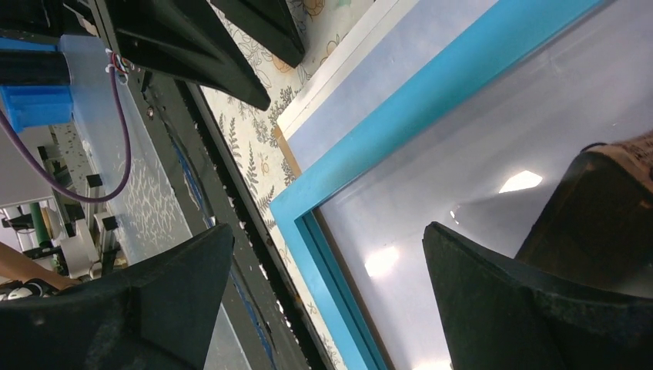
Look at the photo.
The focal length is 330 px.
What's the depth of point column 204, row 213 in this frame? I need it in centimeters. Estimated at 36.6 centimeters.
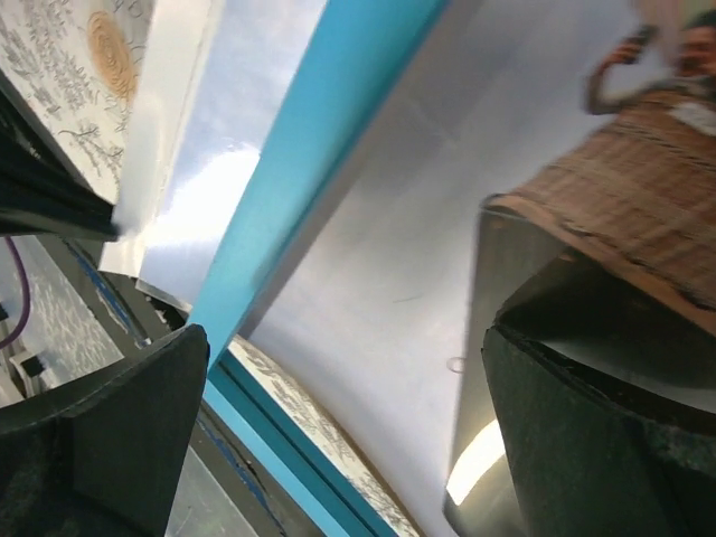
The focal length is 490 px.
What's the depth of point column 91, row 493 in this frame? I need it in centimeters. Estimated at 8.2 centimeters.
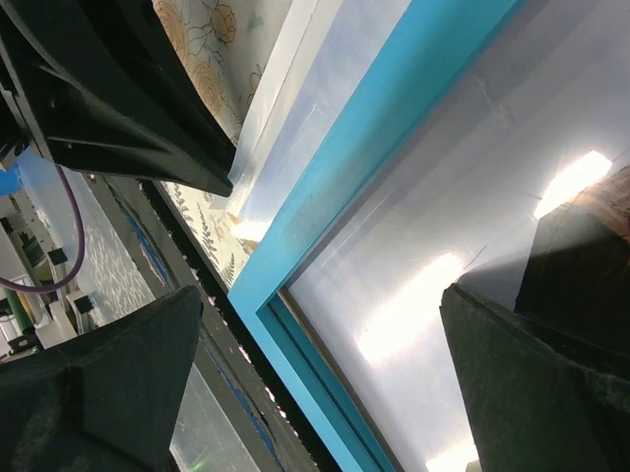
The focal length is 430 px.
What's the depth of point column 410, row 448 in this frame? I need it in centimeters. Estimated at 19.8 centimeters.
